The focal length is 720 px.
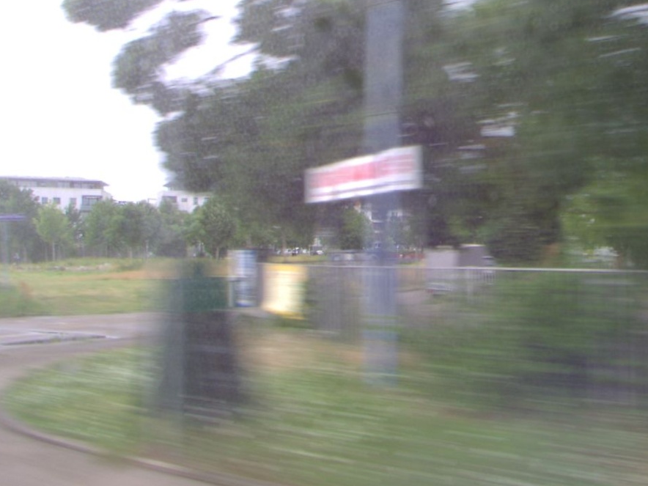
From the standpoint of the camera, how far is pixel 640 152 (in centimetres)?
488

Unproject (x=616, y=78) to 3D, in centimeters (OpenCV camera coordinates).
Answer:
(196, -107, 462)

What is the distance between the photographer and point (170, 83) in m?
4.84

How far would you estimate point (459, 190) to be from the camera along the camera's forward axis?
8.70 meters

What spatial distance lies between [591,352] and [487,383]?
103 cm

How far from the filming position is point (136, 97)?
12.1 m

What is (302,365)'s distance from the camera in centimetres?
757

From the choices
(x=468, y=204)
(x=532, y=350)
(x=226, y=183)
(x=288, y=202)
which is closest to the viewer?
(x=532, y=350)

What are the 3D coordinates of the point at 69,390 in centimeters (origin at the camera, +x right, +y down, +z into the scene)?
(-243, 138, 743)

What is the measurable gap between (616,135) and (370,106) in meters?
4.88

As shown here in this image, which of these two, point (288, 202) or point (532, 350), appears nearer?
point (532, 350)

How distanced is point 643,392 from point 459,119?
4868mm

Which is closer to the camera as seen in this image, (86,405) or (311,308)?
(86,405)

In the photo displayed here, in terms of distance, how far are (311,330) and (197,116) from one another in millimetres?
4136

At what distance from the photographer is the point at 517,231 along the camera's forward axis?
22742mm

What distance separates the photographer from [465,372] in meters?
5.72

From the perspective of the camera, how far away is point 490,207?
10.4m

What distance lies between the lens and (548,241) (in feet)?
76.3

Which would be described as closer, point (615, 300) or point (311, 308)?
point (615, 300)

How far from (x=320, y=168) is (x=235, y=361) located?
5893 millimetres

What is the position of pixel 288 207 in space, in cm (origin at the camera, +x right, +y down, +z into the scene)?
(-53, -55, 1174)

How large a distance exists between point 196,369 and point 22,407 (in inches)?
107

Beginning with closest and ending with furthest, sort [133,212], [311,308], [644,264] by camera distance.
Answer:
[644,264], [311,308], [133,212]
